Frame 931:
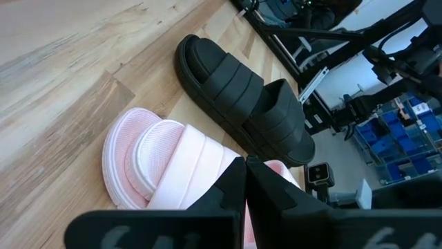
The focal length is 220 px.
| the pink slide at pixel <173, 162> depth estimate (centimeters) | 19 |
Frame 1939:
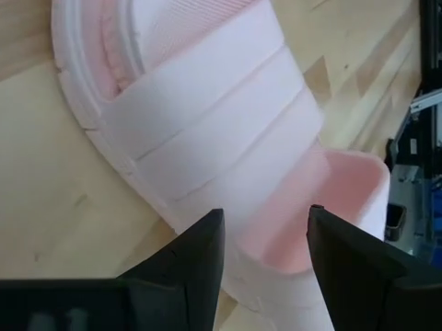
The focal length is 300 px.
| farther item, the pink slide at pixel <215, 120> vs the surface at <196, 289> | pink slide at pixel <215, 120> |
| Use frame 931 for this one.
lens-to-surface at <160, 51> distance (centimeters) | 32 |
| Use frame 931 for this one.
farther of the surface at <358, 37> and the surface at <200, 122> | surface at <358, 37> |
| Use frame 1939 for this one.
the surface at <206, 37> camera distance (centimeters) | 12 |
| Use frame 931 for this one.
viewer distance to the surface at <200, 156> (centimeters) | 21 |
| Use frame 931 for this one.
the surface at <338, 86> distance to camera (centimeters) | 395 |
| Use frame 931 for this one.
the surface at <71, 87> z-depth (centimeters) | 21 |
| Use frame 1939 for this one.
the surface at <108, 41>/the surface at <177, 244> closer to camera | surface at <177, 244> |
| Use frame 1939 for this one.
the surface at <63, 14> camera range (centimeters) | 11 |
